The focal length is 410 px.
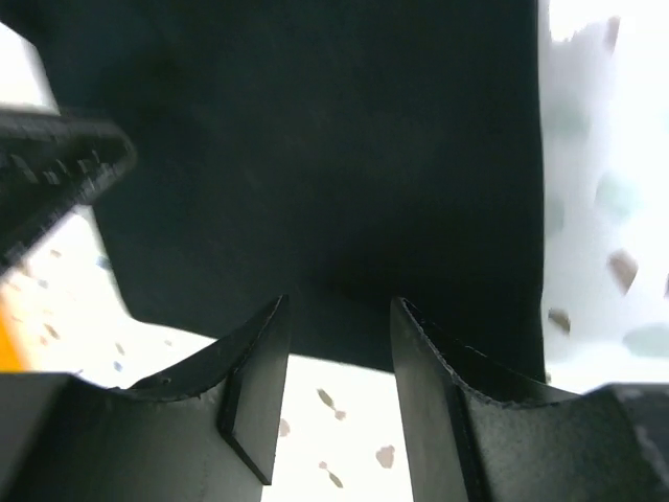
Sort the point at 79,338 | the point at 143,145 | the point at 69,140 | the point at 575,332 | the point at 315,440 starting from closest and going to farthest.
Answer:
the point at 69,140 → the point at 575,332 → the point at 143,145 → the point at 315,440 → the point at 79,338

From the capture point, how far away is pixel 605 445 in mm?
33

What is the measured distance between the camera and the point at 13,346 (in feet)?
1.494

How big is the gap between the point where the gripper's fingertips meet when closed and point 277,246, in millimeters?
57

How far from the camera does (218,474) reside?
70 mm

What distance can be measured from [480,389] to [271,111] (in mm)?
140

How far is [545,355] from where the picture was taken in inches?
6.34

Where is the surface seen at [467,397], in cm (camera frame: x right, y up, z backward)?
(1.9, -2.1, -6.1)

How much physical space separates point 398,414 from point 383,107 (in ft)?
0.493

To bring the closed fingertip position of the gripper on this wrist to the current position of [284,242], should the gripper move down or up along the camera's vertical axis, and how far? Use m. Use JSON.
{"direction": "up", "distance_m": 0.025}

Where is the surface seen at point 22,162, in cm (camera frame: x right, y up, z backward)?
(-9.7, 2.9, -12.3)

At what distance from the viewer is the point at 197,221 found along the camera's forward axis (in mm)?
214

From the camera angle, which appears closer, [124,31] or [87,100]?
[124,31]

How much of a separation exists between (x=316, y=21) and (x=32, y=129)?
98mm

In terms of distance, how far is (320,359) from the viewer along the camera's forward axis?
0.220 metres

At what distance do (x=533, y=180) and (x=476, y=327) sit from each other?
5.9cm

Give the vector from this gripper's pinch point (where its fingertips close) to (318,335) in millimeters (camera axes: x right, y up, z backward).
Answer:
(-11, -21, -56)

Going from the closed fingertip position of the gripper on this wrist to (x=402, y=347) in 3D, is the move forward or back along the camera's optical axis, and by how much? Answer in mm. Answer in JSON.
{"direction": "back", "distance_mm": 33}

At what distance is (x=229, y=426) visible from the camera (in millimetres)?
71

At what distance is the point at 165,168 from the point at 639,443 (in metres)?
0.220

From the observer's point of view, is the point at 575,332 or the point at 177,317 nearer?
the point at 575,332

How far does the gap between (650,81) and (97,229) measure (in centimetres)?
29.0

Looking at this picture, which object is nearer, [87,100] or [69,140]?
[69,140]

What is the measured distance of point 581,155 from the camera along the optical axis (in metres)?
0.130

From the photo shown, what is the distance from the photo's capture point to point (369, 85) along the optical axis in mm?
146

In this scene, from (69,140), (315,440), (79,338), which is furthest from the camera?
(79,338)

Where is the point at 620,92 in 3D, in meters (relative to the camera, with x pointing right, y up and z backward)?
(0.082, 0.048, -0.119)
